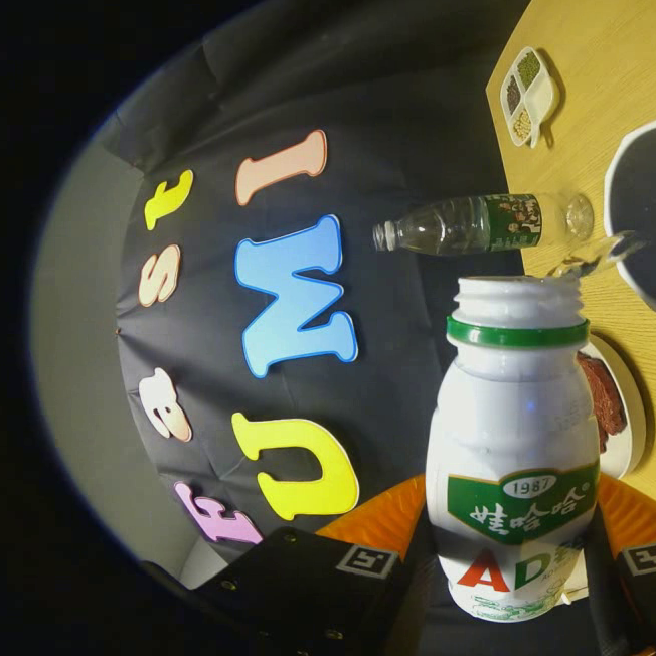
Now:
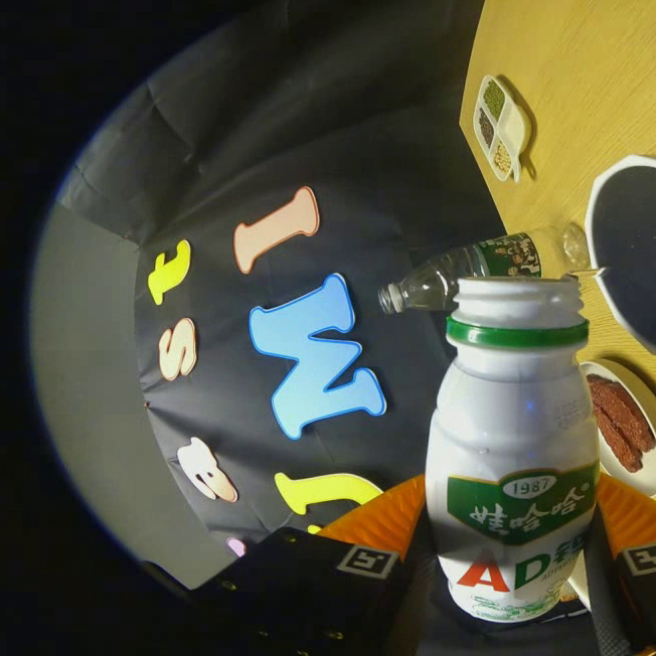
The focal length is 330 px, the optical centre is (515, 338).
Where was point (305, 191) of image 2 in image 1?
[318, 133]
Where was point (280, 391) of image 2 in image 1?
[253, 327]
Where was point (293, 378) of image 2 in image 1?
[268, 314]
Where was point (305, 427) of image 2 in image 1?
[272, 366]
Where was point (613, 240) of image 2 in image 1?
[629, 199]
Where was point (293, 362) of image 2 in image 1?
[271, 297]
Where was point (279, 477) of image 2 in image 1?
[236, 417]
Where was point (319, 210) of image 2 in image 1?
[327, 153]
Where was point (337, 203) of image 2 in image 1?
[347, 149]
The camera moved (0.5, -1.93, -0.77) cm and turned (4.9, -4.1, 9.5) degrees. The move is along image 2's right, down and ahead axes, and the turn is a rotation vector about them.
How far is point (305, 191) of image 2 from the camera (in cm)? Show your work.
Same point in image 1: (318, 133)
Lens distortion: too large to triangulate
Depth by eye ≈ 61.7 cm
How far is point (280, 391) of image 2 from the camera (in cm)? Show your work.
Same point in image 1: (253, 327)
Lens distortion: too large to triangulate
Depth by eye ≈ 58.7 cm
